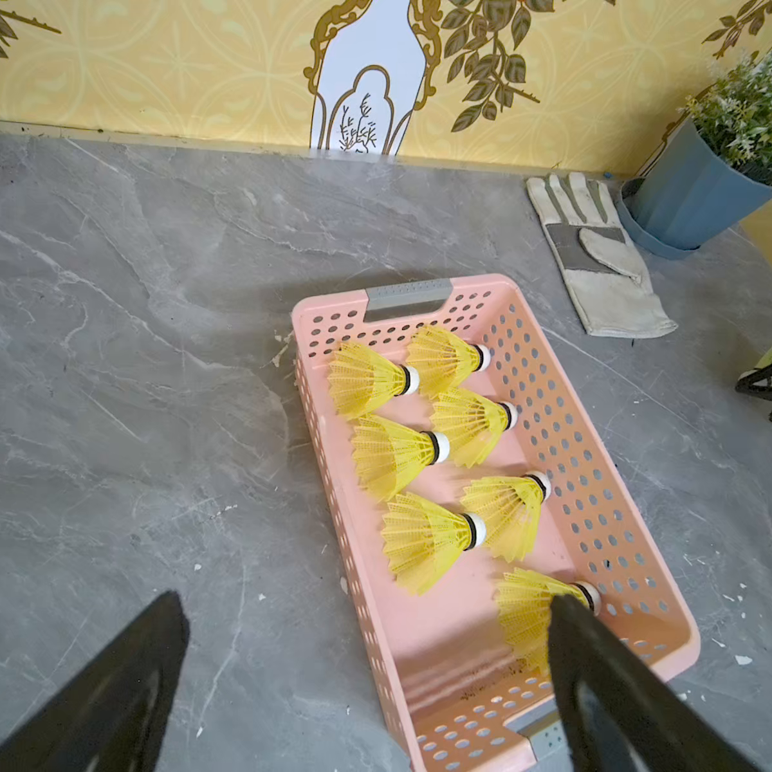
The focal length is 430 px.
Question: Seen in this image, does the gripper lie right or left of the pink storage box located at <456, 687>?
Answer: left

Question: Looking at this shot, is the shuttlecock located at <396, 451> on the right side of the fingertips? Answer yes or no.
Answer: yes

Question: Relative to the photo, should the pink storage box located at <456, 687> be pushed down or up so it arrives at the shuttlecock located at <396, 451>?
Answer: up

